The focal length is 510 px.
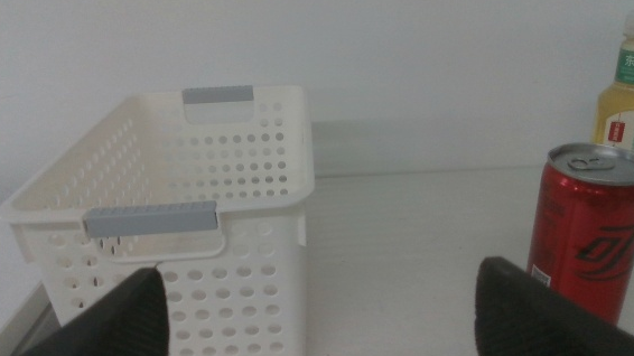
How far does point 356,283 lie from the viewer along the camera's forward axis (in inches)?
17.51

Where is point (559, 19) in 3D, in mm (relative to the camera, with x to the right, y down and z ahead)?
(269, -176, 567)

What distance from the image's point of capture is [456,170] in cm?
63.8

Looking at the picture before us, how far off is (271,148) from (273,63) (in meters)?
0.114

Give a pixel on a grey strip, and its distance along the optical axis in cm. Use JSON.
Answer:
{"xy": [9, 326], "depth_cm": 40.6}

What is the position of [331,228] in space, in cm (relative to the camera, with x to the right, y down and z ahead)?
(1.5, 5.3, 52.9)

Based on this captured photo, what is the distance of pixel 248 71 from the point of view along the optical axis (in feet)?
1.927

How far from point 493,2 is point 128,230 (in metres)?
0.465

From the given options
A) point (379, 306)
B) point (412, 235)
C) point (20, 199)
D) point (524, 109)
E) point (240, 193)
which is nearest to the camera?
point (20, 199)

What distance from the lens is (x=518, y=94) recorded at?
0.608 metres

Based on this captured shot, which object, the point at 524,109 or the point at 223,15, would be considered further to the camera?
the point at 524,109

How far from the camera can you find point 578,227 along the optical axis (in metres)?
0.275

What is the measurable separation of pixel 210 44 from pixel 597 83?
453 mm

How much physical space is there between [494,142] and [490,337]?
22.12 inches

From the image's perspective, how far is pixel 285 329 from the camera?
33.9 centimetres

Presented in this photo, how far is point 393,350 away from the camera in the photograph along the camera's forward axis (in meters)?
0.370

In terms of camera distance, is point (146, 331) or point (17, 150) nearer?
point (146, 331)

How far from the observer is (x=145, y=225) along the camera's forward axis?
278 millimetres
